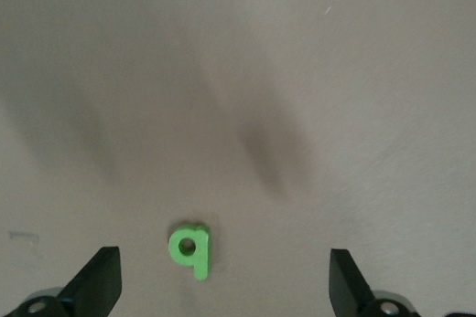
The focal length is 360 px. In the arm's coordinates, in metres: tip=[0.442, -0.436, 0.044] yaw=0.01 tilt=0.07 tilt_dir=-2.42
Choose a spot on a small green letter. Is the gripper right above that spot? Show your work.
Small green letter: at (190, 238)
Going straight down, the gripper lands at: (234, 226)
Error right in the picture ≈ -0.027 m
Error up in the picture ≈ -0.009 m
Picture right, in the arm's axes = (cos(yaw), sin(yaw)) = (cos(0.01), sin(0.01)) = (1.000, 0.010)
Picture up, in the arm's axes = (-sin(yaw), cos(yaw)) = (-0.010, 1.000)
Move = error right × picture right + error up × picture up = -0.027 × (1.000, 0.010) + (-0.009) × (-0.010, 1.000) = (-0.027, -0.009) m
Goal = tip + move = (0.442, -0.436) + (-0.027, -0.009) = (0.415, -0.445) m
Distance to move = √((-0.027)² + (-0.009)²) = 0.028 m
Lined up (within 0.02 m)? 0.028 ≥ 0.02, so no
